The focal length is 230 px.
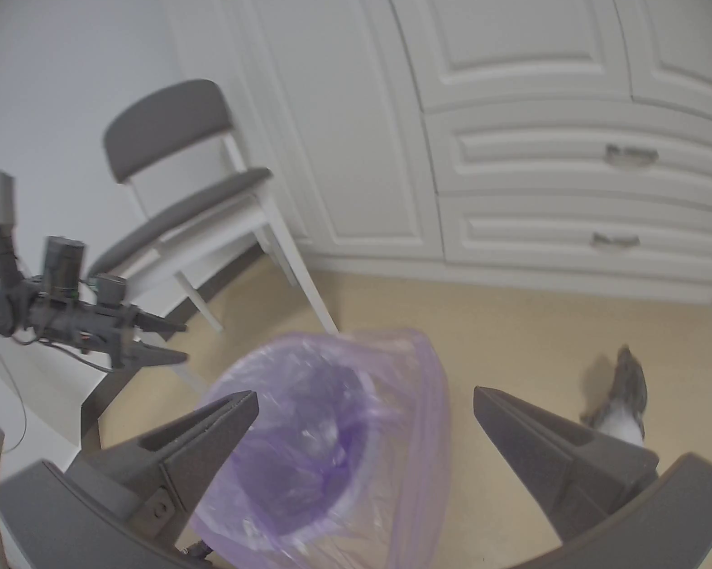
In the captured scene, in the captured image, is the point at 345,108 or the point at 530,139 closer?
the point at 530,139

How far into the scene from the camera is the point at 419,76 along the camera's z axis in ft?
1.124

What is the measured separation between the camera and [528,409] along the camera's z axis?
62 mm

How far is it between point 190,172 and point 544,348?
1354 millimetres

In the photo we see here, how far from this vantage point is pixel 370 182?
0.555m

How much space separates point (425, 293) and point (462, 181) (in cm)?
31.5

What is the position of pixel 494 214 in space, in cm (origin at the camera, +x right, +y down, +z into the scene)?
(30.1, -15.0, 44.9)

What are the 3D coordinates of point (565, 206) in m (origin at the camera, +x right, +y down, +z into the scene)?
(0.416, -0.152, 0.353)

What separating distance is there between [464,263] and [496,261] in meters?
0.084

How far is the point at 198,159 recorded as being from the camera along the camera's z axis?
2.745ft

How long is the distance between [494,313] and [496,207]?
0.245m

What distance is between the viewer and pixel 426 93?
361mm

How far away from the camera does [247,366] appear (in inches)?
11.05

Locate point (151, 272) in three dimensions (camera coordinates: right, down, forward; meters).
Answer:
(-0.343, -0.017, 0.318)

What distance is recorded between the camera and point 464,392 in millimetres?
391

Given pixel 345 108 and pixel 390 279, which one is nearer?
pixel 345 108

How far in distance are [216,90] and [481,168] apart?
0.745 meters

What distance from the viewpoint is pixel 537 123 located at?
295mm

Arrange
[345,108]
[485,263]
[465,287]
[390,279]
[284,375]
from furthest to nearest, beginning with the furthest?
1. [390,279]
2. [465,287]
3. [485,263]
4. [345,108]
5. [284,375]

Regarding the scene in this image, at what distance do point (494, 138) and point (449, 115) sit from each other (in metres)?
0.097

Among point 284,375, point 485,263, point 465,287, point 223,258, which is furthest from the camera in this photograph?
point 223,258

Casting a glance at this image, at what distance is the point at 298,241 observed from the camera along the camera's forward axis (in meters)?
0.859
